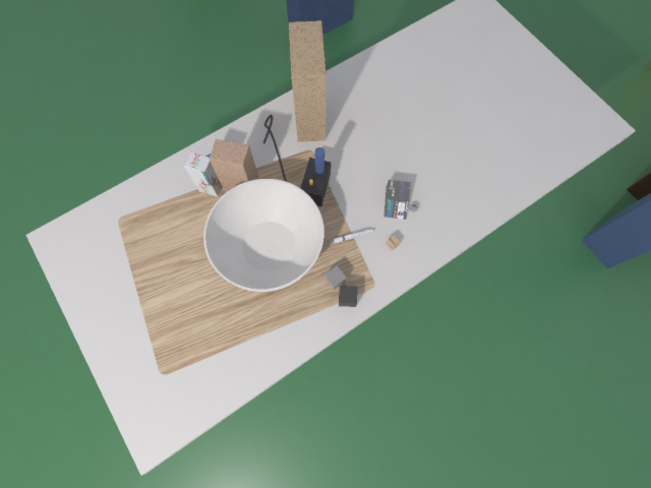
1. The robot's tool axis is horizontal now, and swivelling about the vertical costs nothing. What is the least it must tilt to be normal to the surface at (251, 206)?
42°.
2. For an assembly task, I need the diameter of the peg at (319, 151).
19mm.
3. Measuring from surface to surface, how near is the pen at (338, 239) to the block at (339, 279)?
52mm.
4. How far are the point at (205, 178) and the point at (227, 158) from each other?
76mm.
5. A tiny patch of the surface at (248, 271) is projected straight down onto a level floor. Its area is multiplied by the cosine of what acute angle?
41°.
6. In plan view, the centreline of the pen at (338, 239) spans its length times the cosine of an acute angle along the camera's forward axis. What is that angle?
72°.
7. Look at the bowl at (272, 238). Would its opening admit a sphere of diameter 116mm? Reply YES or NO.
YES.
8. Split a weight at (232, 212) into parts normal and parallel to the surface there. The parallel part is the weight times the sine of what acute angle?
54°.
